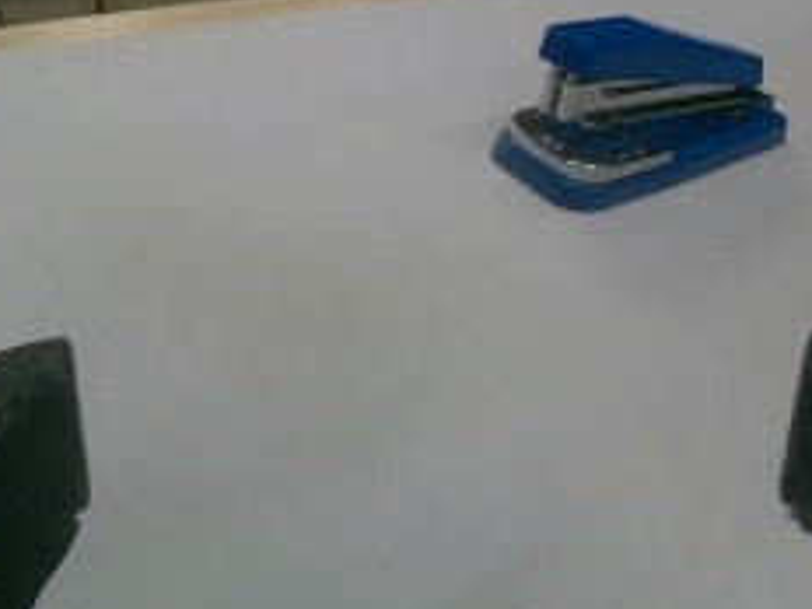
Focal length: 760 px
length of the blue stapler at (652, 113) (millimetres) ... 115
